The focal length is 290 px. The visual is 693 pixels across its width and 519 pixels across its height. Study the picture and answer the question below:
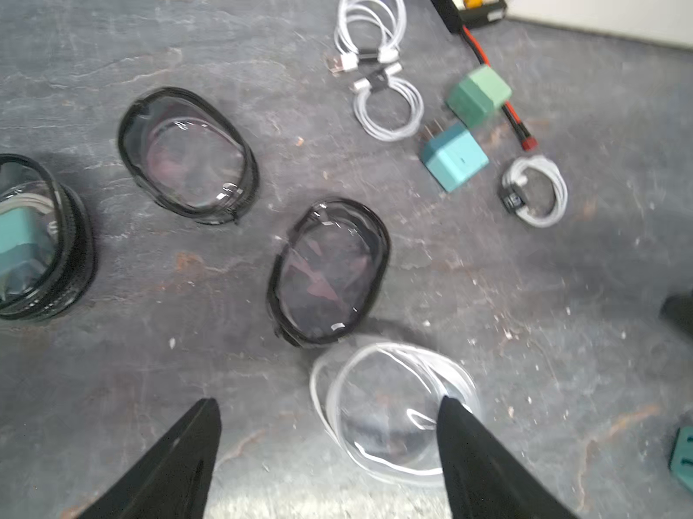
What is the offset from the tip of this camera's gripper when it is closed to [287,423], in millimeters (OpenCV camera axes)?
(-35, 62, 113)

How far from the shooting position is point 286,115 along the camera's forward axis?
271mm

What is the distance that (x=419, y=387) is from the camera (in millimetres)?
234

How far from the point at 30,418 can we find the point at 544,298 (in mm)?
401

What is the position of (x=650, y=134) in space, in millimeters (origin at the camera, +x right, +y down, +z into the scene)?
(343, -134, 355)

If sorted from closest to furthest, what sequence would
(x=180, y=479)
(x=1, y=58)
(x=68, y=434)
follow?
(x=180, y=479)
(x=68, y=434)
(x=1, y=58)

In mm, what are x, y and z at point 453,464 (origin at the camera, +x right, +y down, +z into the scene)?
(30, 55, 88)

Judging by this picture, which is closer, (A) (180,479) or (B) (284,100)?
(A) (180,479)

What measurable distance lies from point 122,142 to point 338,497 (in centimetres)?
28.1

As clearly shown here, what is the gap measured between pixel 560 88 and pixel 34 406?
554mm

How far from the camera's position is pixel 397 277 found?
253mm

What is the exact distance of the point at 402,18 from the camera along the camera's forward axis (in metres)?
0.289

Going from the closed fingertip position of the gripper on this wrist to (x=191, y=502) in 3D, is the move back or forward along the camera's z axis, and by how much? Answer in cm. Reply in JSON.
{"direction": "back", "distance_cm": 1.8}

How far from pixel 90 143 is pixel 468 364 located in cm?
35.9

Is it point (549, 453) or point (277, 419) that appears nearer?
point (277, 419)

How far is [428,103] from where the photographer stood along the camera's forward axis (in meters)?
0.306

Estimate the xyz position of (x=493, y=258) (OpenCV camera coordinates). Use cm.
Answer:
(13.2, -0.1, 27.6)

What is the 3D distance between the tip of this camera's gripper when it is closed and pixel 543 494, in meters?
0.057

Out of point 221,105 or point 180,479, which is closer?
point 180,479

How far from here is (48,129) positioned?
22.4 centimetres

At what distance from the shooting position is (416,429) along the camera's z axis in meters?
0.226

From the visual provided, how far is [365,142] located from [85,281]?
254 millimetres

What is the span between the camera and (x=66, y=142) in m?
0.224

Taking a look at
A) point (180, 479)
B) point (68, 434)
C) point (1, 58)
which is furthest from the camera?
point (1, 58)

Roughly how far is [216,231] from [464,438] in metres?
0.215

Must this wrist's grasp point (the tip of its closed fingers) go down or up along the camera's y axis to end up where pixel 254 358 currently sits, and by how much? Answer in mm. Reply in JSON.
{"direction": "down", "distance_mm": 21}

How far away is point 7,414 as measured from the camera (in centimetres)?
17.6
